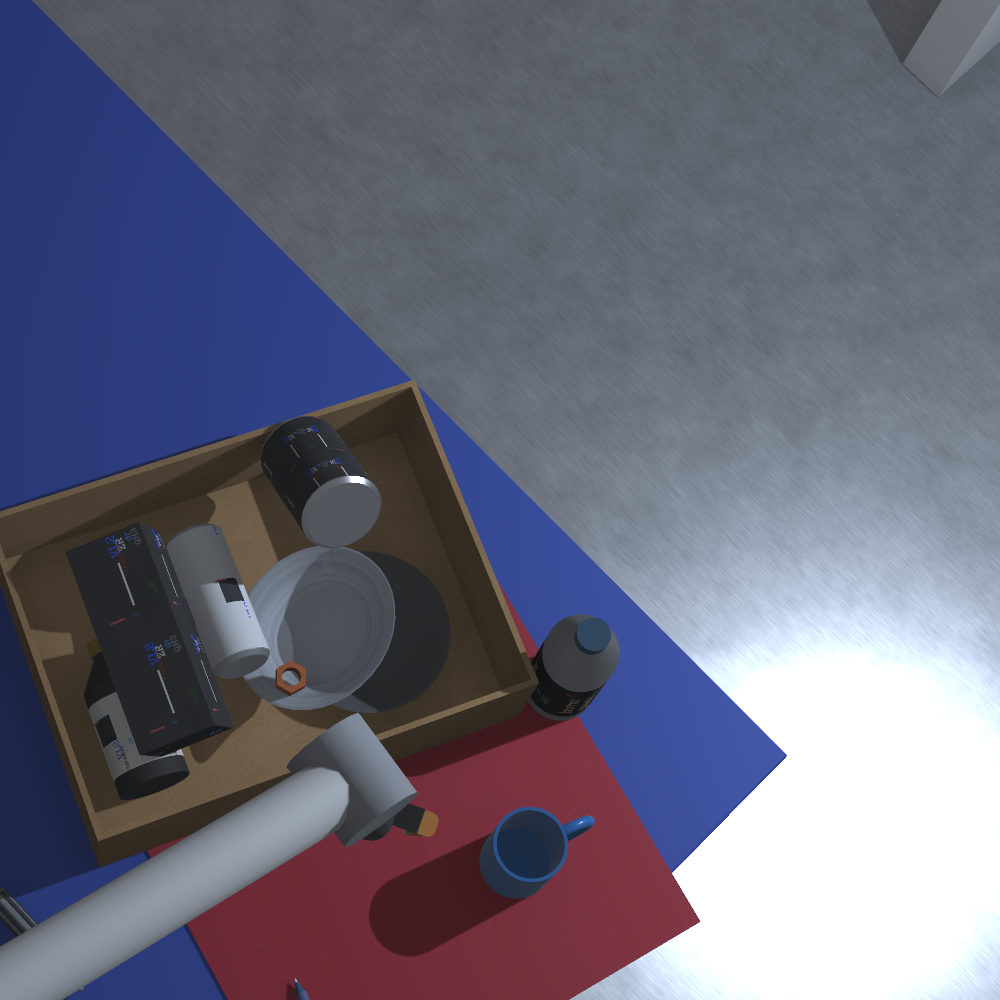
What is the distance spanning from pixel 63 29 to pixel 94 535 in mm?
1207

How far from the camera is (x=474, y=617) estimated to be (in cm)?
219.4

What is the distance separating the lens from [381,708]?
2.14 metres

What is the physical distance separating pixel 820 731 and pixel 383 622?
3.457 ft

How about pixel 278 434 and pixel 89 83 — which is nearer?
pixel 278 434

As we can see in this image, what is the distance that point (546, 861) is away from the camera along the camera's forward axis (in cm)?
213.7

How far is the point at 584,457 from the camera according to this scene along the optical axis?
3075 millimetres

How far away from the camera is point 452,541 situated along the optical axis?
7.156 ft

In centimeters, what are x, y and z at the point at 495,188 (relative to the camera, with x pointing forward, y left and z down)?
(318.3, 0.6, -41.7)

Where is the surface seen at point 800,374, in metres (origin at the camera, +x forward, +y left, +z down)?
(3.160, -0.399, -0.167)

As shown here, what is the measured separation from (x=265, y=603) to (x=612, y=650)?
0.32m

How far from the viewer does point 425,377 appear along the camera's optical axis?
10.099 feet

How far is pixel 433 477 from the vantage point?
2172 millimetres

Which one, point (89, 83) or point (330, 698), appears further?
point (89, 83)

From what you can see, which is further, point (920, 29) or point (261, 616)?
point (920, 29)

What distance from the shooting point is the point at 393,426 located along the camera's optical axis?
2.23 metres

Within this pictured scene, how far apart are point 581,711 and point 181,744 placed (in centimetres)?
37.8
